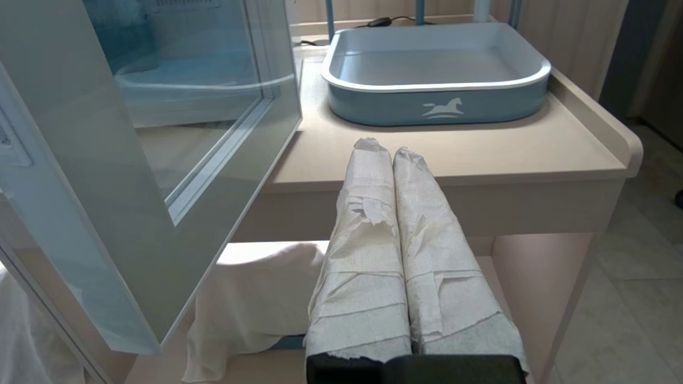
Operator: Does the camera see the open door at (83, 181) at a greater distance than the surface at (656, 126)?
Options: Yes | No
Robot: No
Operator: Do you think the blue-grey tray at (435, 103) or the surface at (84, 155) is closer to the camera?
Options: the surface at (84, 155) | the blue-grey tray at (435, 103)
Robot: the surface at (84, 155)
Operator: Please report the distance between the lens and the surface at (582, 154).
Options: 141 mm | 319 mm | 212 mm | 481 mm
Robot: 481 mm
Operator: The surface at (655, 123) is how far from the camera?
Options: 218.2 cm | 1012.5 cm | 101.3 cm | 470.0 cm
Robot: 218.2 cm
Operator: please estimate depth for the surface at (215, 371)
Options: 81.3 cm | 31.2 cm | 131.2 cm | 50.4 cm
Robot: 81.3 cm
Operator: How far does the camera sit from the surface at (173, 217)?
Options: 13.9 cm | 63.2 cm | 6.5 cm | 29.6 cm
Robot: 29.6 cm
